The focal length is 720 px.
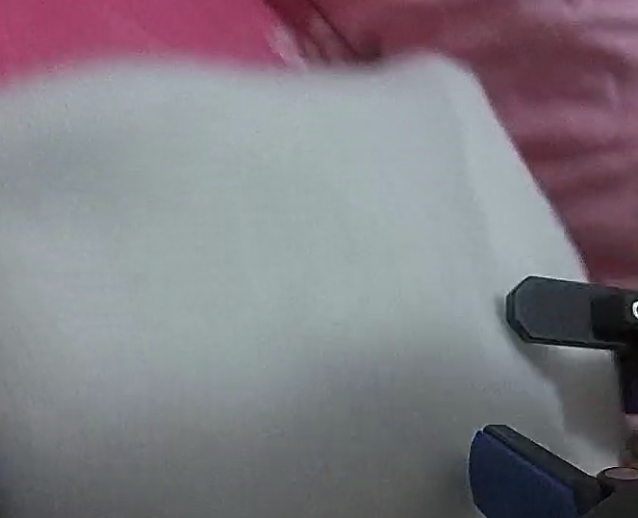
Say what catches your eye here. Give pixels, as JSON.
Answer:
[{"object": "white cloth", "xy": [203, 301]}]

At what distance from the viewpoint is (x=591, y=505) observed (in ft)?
0.307

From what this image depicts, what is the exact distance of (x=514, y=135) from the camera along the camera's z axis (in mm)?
362

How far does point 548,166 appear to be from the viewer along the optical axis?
1.178ft

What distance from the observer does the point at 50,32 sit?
19.7cm

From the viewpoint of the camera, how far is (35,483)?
0.350 ft

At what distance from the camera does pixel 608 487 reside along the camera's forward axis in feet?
0.303

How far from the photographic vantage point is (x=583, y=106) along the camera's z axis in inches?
13.63

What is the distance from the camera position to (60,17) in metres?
0.205
